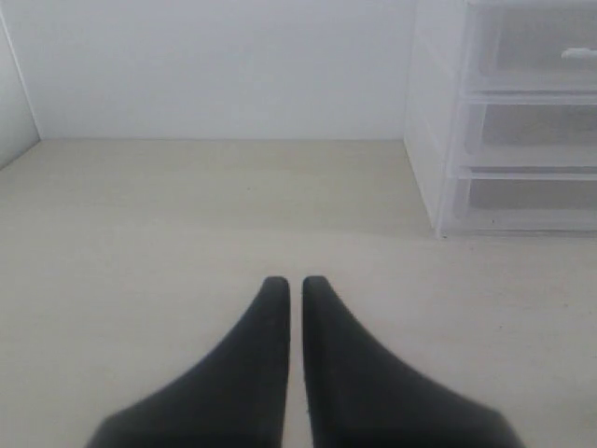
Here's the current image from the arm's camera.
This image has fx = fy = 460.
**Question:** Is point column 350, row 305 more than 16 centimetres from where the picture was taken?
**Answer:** yep

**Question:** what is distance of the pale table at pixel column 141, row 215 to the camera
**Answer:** Its depth is about 52.3 centimetres.

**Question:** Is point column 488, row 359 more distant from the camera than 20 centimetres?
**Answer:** yep

